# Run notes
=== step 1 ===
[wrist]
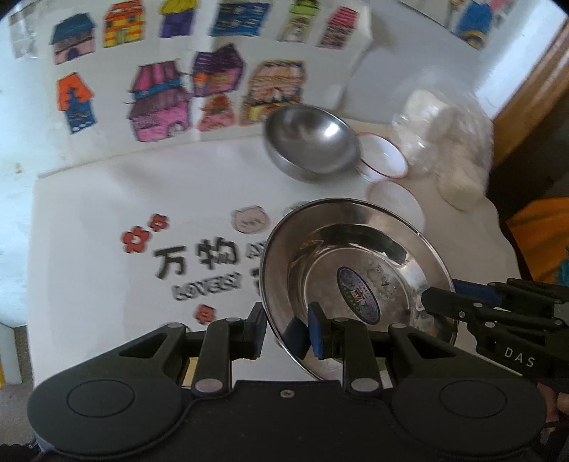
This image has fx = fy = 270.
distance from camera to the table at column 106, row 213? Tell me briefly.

Roughly 0.245 m from the viewpoint.

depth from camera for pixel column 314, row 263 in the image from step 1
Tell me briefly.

It's 0.181 m away.

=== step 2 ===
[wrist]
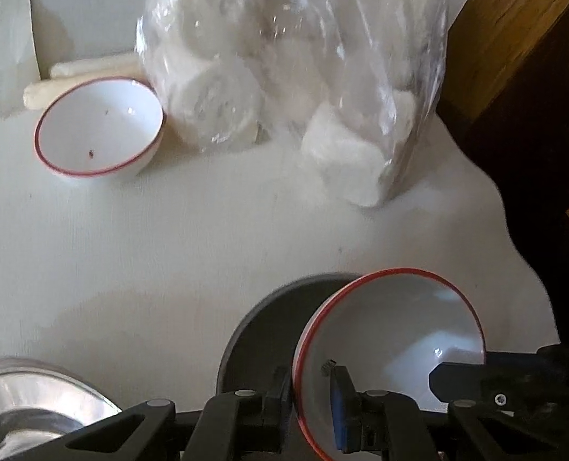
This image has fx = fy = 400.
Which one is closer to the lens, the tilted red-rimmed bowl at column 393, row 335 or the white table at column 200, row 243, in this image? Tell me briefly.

The tilted red-rimmed bowl.

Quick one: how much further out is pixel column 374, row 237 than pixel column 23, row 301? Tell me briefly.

Roughly 0.071 m.

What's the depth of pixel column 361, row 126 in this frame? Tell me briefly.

It's roughly 0.216 m from the lens.

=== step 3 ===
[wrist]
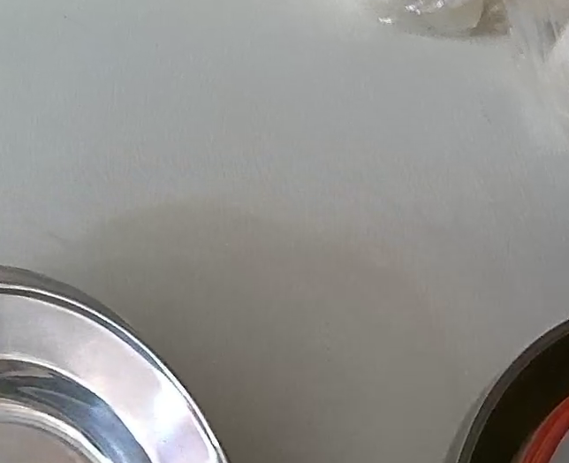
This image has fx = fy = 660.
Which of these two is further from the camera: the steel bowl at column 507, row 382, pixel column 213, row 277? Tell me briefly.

I think pixel column 213, row 277.

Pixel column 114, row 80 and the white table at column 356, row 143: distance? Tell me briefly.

My estimate is 0.101 m.

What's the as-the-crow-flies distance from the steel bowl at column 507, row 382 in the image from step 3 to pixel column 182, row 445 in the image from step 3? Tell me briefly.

Approximately 0.089 m.

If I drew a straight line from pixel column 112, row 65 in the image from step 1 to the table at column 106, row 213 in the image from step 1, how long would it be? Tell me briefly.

Roughly 0.162 m in a straight line.

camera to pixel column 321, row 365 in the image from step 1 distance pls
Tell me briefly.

The depth is 0.135 m.

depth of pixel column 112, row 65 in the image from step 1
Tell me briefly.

Maybe 0.177 m.

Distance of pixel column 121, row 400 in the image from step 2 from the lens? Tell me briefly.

Pixel column 121, row 400 in the image from step 2 sits about 0.192 m away.

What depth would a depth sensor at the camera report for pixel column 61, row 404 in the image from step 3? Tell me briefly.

The depth is 0.187 m.

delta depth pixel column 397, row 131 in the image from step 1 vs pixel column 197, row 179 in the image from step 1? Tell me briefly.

That's about 0.054 m.

